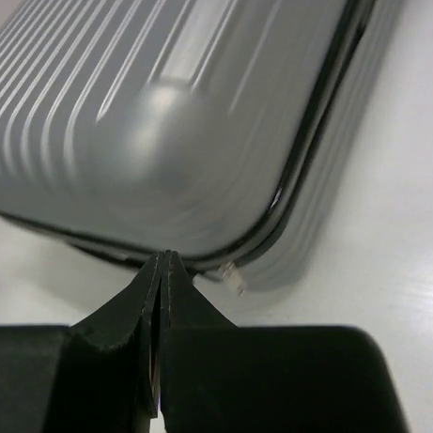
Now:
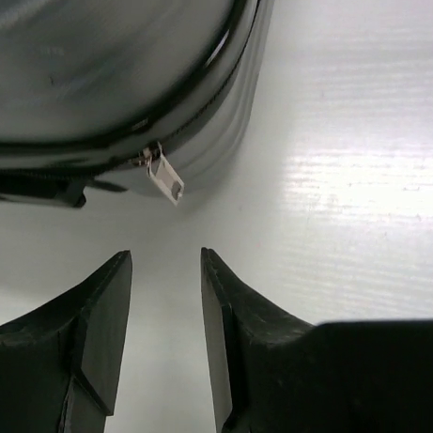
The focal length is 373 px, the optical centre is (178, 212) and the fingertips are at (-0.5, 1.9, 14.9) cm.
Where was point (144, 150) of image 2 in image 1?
[225, 264]
